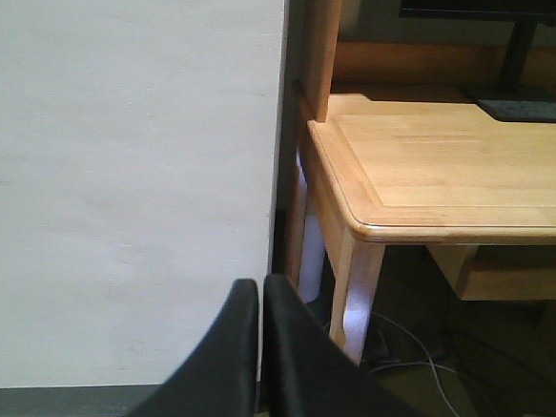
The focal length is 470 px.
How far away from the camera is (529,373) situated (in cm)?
130.1

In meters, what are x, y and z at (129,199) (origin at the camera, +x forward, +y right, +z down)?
(0.788, -0.250, -0.014)

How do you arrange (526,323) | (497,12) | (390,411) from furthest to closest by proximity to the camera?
(526,323)
(497,12)
(390,411)

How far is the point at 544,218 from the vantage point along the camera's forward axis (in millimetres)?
548

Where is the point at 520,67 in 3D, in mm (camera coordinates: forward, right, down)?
(903, 452, -265)

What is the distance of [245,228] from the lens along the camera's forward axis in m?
0.84

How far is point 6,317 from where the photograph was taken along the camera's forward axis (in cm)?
88.6

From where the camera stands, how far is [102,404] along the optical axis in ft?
3.36

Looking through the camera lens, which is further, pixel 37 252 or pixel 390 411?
pixel 37 252

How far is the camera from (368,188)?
0.58 metres

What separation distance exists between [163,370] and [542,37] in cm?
103.1

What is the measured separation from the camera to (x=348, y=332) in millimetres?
626

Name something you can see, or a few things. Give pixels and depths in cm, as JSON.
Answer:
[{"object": "plain off-white wall", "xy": [116, 174], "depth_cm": 76.1}]

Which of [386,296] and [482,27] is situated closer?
[482,27]

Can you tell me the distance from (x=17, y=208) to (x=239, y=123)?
15.57 inches

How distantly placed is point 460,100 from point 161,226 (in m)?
0.59

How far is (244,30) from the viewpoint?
665mm

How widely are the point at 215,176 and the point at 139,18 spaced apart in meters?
0.27
